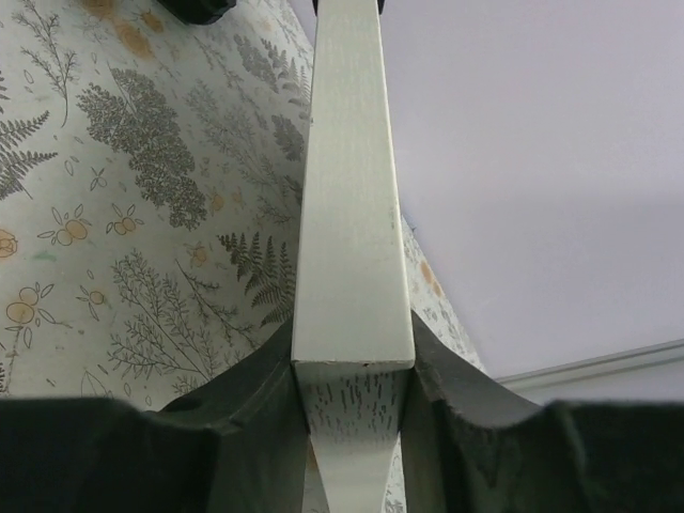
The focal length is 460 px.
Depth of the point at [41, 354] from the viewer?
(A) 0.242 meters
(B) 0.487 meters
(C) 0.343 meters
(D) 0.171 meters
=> A
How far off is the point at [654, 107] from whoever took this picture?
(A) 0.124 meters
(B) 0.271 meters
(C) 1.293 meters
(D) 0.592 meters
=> D
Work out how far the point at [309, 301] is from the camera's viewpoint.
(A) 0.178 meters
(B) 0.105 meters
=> B
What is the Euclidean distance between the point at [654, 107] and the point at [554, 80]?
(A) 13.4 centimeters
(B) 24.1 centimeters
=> A
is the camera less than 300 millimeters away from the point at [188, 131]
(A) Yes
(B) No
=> B
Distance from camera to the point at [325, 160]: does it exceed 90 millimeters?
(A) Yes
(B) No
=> A
